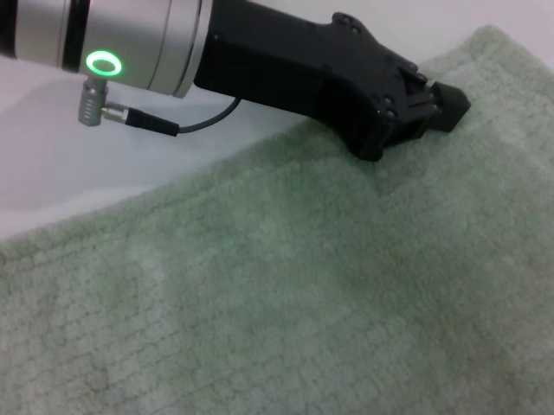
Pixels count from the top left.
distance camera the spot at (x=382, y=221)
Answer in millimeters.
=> 257mm
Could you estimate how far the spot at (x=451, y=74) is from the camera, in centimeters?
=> 30.4cm
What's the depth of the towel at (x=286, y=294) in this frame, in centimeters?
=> 24.0cm
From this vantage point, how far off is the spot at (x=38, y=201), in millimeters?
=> 277mm
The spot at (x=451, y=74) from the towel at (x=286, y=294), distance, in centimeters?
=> 16.4cm
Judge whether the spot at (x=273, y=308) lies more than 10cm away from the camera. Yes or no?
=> yes
